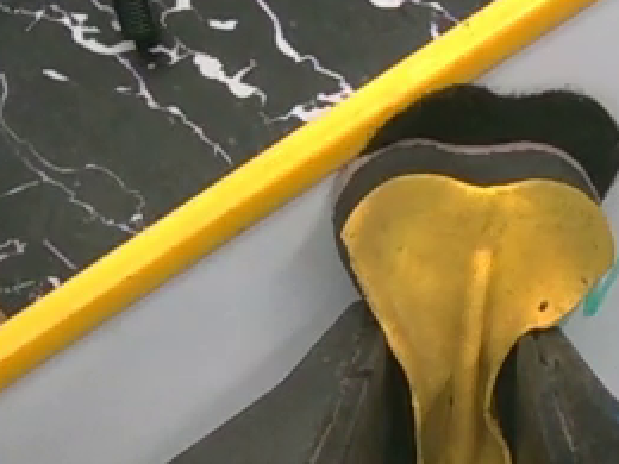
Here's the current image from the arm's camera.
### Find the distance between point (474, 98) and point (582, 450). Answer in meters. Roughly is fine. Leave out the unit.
0.06

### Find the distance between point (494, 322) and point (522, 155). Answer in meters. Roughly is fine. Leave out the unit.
0.02

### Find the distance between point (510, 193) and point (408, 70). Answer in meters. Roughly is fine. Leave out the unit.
0.02

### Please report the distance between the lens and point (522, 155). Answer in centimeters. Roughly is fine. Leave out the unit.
13

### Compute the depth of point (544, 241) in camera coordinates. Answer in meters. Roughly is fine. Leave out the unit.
0.13

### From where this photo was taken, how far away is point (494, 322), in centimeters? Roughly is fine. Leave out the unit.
13

